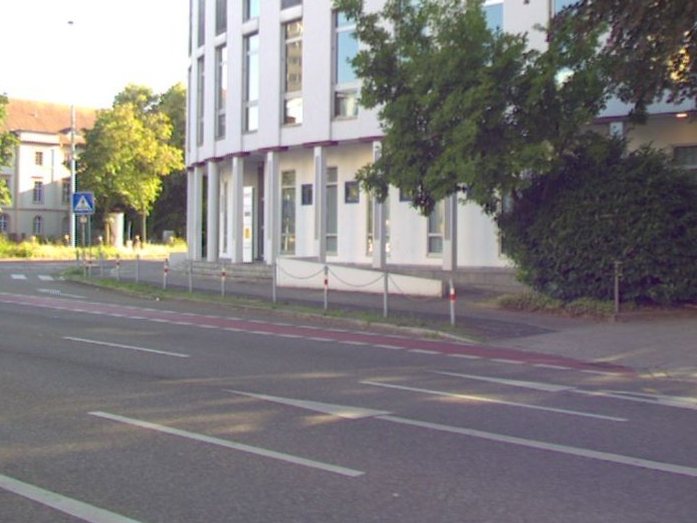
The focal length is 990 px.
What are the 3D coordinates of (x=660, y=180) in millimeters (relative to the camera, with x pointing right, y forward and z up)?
(5794, 18374, 1465)

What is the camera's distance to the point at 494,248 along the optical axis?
87.8ft

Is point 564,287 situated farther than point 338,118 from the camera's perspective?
No

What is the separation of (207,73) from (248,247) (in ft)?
22.9

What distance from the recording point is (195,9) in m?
37.0

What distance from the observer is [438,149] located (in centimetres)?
2124

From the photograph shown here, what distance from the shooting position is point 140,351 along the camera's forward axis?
1246 centimetres

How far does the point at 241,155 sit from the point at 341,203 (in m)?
4.50

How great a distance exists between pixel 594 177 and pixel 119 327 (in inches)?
358

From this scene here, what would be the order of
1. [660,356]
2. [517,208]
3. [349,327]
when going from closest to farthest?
[660,356] → [349,327] → [517,208]

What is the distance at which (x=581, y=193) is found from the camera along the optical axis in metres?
18.7

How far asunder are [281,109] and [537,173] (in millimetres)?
11743

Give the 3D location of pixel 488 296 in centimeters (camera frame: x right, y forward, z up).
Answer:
(298, 2119, -71)

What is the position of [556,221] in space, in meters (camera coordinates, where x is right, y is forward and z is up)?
(4.01, 19.07, 0.75)

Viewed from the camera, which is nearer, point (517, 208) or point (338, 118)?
point (517, 208)

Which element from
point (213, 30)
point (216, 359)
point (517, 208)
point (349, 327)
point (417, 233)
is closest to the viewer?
point (216, 359)

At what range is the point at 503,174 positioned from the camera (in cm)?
1816

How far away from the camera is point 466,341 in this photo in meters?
15.1

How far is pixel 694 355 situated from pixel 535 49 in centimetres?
899

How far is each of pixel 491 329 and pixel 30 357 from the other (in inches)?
318

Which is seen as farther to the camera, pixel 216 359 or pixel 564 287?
pixel 564 287

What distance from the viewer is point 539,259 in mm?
19554

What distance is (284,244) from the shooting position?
109 ft
